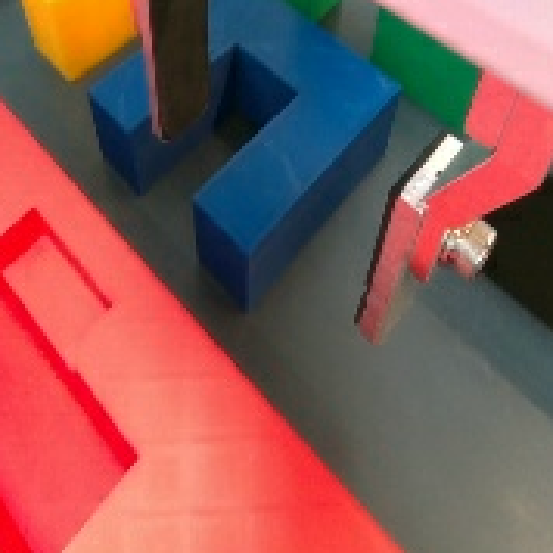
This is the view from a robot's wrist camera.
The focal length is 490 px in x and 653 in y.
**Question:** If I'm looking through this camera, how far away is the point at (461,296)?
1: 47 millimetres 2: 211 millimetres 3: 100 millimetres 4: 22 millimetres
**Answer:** 2: 211 millimetres

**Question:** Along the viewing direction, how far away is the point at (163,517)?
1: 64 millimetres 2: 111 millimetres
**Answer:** 2: 111 millimetres

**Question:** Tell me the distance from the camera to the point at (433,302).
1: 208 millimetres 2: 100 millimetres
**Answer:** 1: 208 millimetres

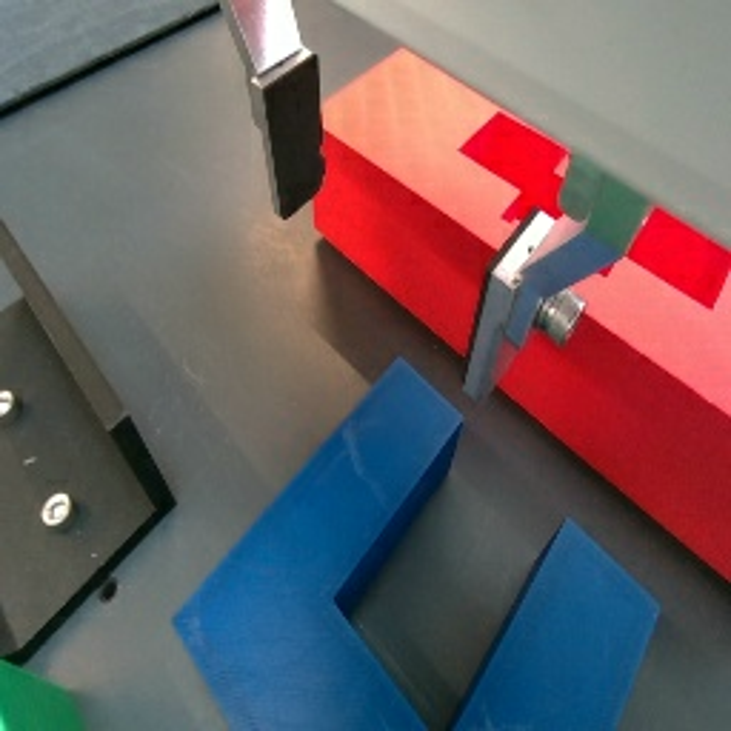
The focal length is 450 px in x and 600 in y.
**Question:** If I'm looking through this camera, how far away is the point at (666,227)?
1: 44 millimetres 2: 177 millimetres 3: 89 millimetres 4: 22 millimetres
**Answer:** 2: 177 millimetres

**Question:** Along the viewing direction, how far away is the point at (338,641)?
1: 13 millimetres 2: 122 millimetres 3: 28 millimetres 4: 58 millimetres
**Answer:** 2: 122 millimetres

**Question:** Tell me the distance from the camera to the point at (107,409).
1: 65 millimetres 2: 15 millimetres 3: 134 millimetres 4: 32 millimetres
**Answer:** 3: 134 millimetres

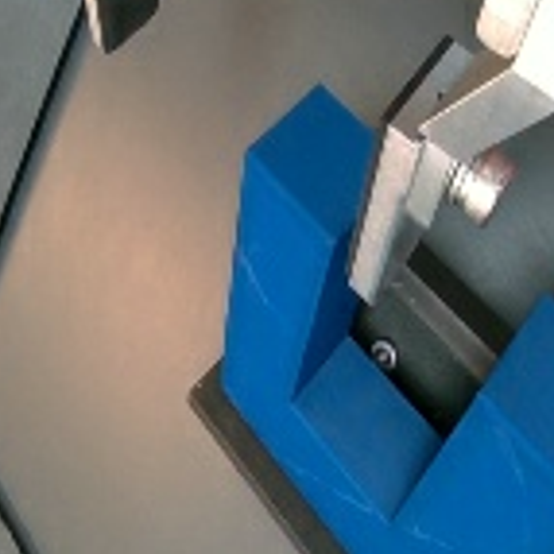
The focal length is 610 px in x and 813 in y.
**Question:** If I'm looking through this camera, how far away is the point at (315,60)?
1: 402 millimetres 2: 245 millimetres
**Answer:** 2: 245 millimetres

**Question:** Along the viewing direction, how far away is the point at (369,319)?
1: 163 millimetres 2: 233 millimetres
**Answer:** 2: 233 millimetres

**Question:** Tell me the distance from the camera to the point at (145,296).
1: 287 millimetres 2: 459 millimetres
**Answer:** 1: 287 millimetres

